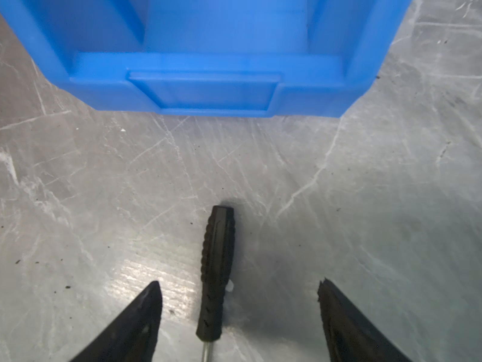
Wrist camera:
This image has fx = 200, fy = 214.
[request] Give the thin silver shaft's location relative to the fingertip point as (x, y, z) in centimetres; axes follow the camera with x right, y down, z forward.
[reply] (-2.0, 5.1, 3.6)
